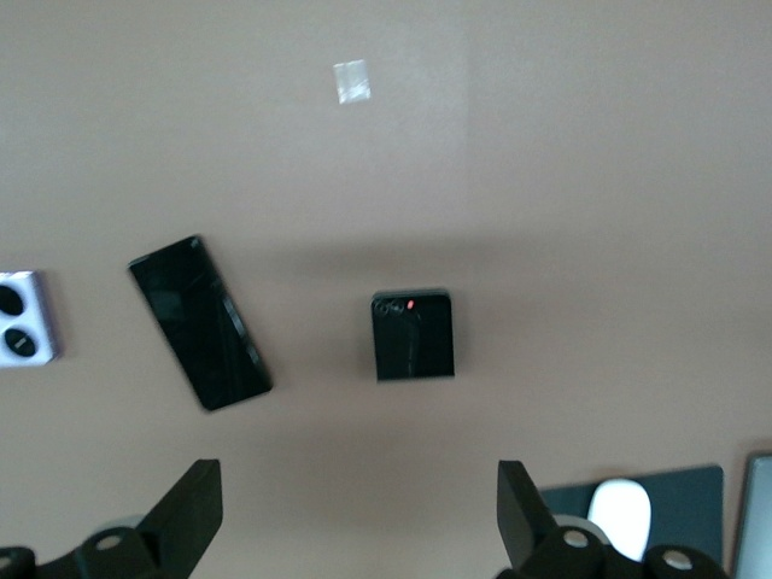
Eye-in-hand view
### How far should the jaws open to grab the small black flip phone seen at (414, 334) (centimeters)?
About 7.1 centimeters

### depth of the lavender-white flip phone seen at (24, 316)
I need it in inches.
About 16.3 inches

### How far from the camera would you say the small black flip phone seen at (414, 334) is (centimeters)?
About 41.6 centimeters

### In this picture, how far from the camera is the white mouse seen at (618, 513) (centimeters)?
About 46.5 centimeters

